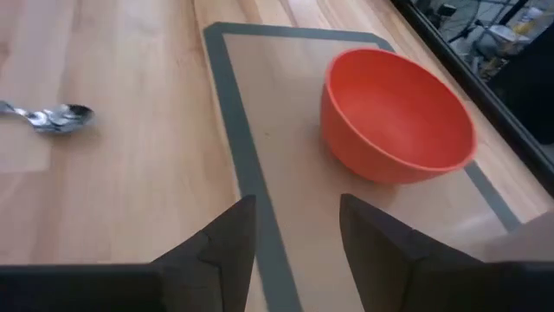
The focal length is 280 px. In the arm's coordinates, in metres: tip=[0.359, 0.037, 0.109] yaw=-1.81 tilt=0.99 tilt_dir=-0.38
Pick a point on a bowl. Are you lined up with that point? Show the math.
Bowl: pixel (398, 113)
Spot straight below the gripper: (253, 278)
Error right in the image ≈ 0.154 m
Error up in the image ≈ 0.180 m
Image right, in the arm's axes = (cos(yaw), sin(yaw)) = (cos(-1.81), sin(-1.81)) = (-0.237, -0.972)
Image up, in the arm's axes = (-sin(yaw), cos(yaw)) = (0.972, -0.237)
Move = error right × image right + error up × image up = 0.154 × (-0.237, -0.972) + 0.180 × (0.972, -0.237) = (0.138, -0.192) m
Goal = tip + move = (0.359, 0.037) + (0.138, -0.192) = (0.497, -0.155) m
Distance to move = √(0.138² + (-0.192)²) = 0.236 m
Lined up (within 0.02 m)? 0.236 ≥ 0.02, so no
